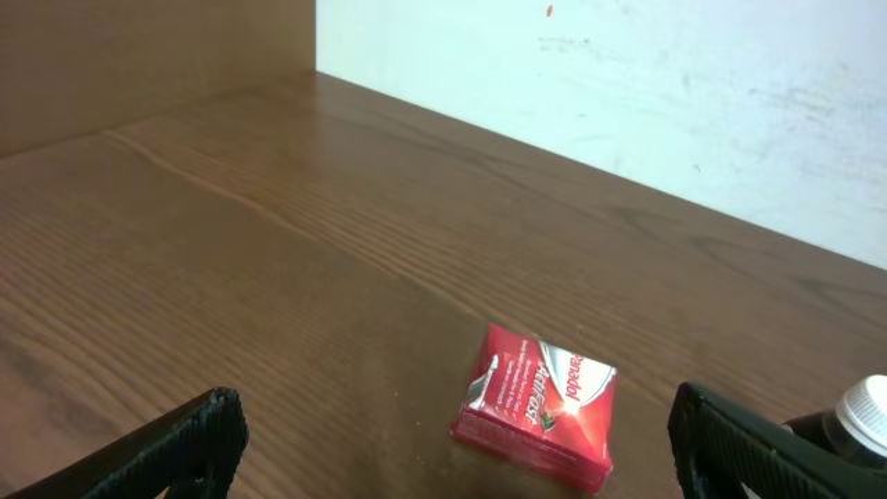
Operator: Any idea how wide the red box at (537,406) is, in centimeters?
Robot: 7.8 cm
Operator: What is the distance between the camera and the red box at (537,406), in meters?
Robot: 0.249 m
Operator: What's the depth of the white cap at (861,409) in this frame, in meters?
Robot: 0.190 m
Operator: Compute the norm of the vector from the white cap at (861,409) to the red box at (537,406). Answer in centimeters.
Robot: 14.1 cm
